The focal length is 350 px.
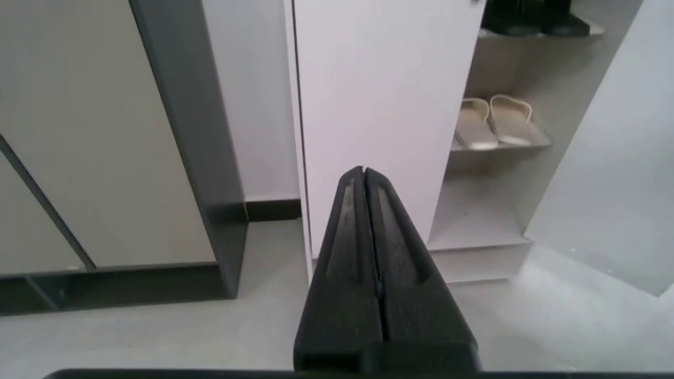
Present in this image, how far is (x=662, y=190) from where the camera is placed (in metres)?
0.475

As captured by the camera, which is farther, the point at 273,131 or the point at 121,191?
the point at 273,131

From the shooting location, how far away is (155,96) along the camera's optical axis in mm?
413

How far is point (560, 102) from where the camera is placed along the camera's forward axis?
1.792 ft

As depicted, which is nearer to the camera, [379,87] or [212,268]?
[379,87]

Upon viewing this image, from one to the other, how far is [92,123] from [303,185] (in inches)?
11.14

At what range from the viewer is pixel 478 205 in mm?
710

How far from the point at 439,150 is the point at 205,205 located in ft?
1.194

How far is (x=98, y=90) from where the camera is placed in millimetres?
402

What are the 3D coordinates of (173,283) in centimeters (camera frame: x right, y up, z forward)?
(-31.7, -17.4, 66.6)

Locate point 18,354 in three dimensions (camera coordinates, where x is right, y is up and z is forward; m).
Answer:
(-0.562, -0.283, 0.604)

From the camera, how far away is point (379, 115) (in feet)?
1.486

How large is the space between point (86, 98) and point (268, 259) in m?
0.463

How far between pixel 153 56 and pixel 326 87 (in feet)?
0.658

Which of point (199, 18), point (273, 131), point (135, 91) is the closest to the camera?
point (135, 91)

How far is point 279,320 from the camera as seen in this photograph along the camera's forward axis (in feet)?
2.139

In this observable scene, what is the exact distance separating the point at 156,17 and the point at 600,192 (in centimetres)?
66.0

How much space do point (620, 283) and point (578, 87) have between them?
1.526 ft

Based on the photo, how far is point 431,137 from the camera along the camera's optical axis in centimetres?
48.3

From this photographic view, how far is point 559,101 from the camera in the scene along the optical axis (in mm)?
549

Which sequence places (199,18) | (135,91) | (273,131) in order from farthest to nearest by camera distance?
(273,131)
(199,18)
(135,91)

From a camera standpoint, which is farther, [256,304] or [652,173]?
[256,304]

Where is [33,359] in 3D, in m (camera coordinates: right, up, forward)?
(-0.530, -0.289, 0.597)
